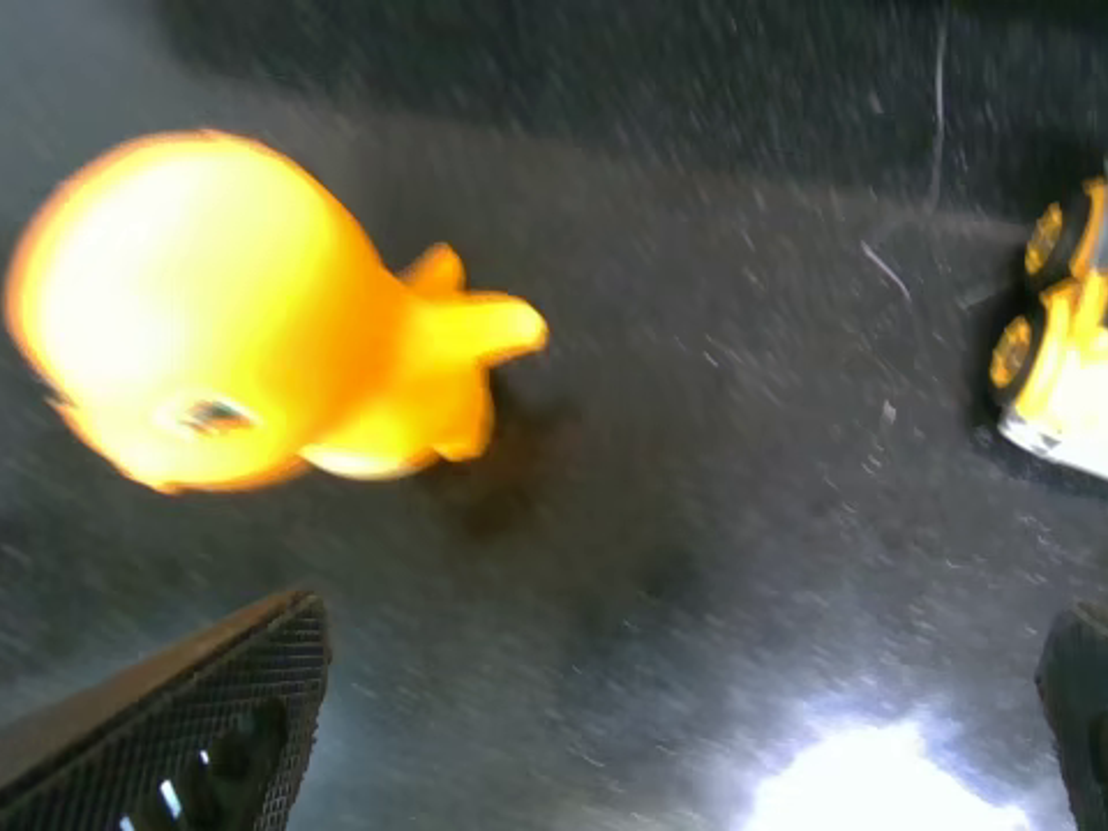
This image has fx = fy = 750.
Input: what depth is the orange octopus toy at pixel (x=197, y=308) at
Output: 13.6 cm
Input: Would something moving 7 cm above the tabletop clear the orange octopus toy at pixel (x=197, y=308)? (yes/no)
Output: no
